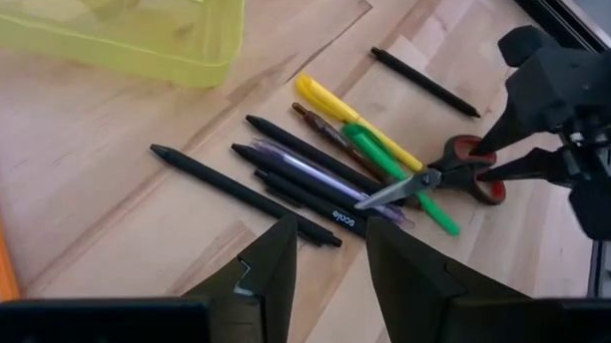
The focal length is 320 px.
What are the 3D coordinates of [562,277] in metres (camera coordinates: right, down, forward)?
(0.261, 0.108, 0.326)

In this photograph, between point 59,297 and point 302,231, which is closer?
point 59,297

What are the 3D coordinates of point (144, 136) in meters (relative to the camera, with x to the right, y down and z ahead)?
(-0.107, -0.023, 0.213)

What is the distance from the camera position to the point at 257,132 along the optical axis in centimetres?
24.7

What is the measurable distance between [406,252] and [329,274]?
161 mm

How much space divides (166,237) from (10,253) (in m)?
0.075

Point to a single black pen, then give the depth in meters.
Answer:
(426,83), 0.343 meters

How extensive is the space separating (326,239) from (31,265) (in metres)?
0.172

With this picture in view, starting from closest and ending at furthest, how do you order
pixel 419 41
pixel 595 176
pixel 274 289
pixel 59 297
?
pixel 274 289 → pixel 59 297 → pixel 595 176 → pixel 419 41

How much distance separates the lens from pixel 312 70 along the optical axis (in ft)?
0.962

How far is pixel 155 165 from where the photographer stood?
209 millimetres

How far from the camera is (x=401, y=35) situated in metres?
0.365

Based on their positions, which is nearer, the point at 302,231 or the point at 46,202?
the point at 46,202

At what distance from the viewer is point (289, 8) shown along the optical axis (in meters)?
0.310

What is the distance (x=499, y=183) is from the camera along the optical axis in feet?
1.038

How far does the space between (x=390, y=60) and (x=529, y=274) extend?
25.1cm

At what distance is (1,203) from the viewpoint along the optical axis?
17.0 centimetres

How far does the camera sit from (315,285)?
222mm
